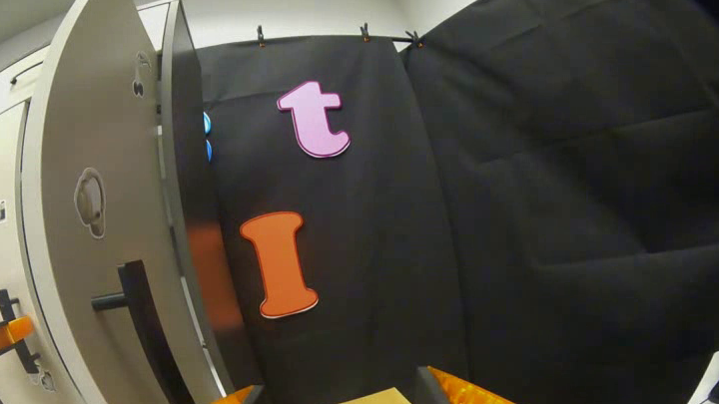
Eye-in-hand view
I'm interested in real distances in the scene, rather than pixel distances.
**How far are point (391, 33) and point (472, 104) from each other?**
It comes to 59.4 cm.

**Determine the distance from point (457, 365) to point (300, 67).**
That's roughly 122.6 cm.

**For this photo, is point (217, 329) or point (472, 104) closer to the camera?**
Point (217, 329) is in front.

**Point (391, 33) or point (457, 365), which one's closer?**
Point (457, 365) is closest.

**camera to point (74, 231) distance pls**
I'd estimate 12.2 cm.

**How far into the scene is point (304, 87), counting from the camera?**
92.2 cm.

